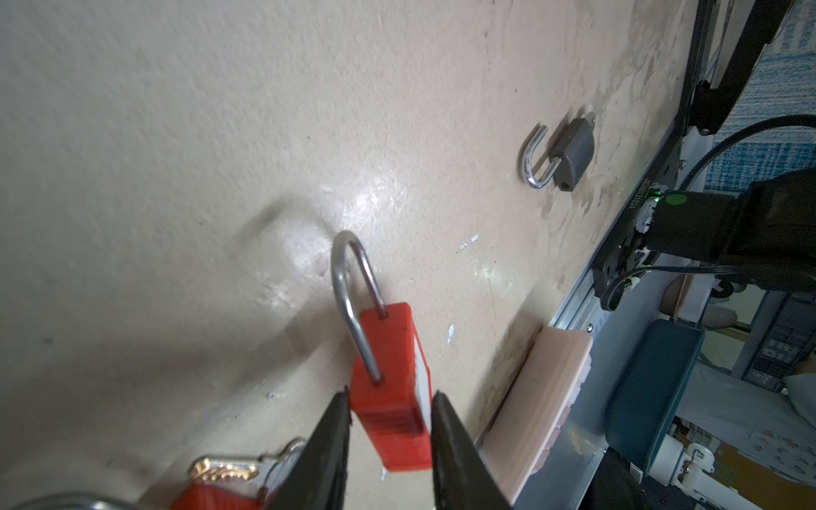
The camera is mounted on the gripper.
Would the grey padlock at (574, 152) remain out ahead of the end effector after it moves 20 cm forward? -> No.
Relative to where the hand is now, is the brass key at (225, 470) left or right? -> Left.
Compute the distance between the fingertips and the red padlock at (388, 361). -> 1.5 cm.
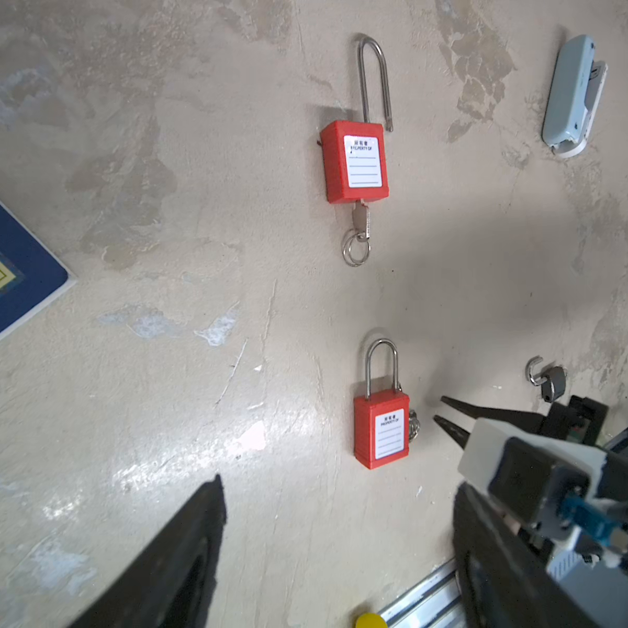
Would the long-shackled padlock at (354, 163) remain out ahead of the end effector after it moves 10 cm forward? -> Yes.
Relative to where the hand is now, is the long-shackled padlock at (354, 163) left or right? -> Right.
